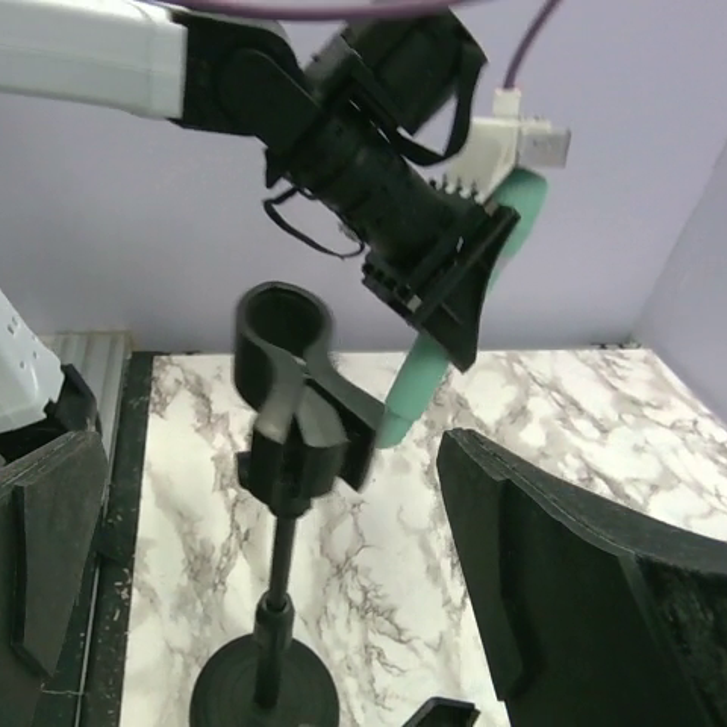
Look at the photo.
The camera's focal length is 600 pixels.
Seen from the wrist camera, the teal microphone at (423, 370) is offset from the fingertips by 10.5 centimeters right.
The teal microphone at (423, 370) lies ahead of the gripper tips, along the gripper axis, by 20.6 centimeters.
